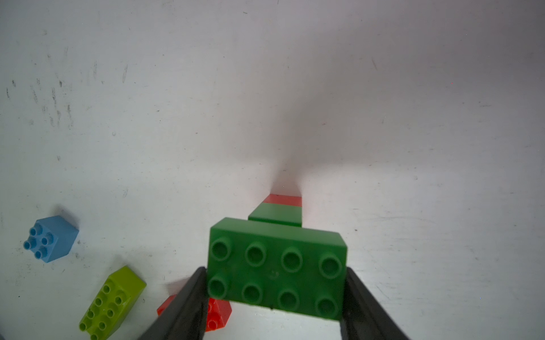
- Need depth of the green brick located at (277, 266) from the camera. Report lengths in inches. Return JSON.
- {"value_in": 3.2}
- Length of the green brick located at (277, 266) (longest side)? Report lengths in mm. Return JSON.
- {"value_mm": 59}
